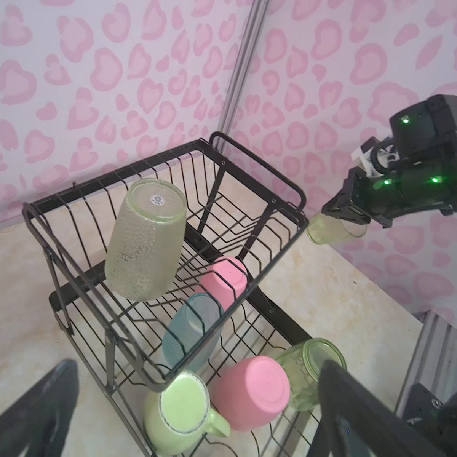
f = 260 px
Input: If the arm picks up objects in order from the left of the image to the right, which does it grab first, the pink tumbler @ <249, 395> or the pale tumbler @ <145, 246>?
(A) the pale tumbler
(B) the pink tumbler
Output: (A)
Input: From the camera's view, the space between the pale tumbler @ <145, 246> and the pink tumbler @ <249, 395> lies on which side of the pale tumbler @ <145, 246>, right or left?
(A) left
(B) right
Output: (B)
